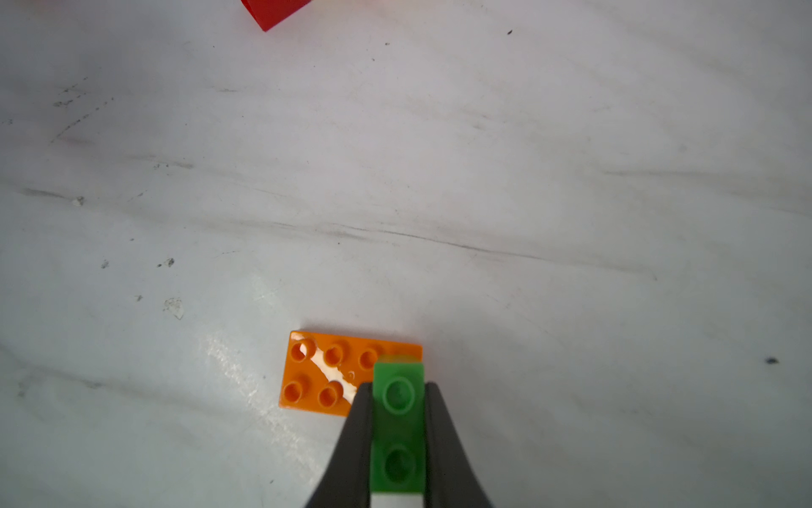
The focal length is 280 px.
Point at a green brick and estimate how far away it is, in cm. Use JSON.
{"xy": [399, 388], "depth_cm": 8.4}
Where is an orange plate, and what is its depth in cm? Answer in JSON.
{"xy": [328, 362], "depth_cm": 12.6}
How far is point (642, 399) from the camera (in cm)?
12.8
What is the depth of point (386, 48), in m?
0.182
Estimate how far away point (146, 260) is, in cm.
16.0
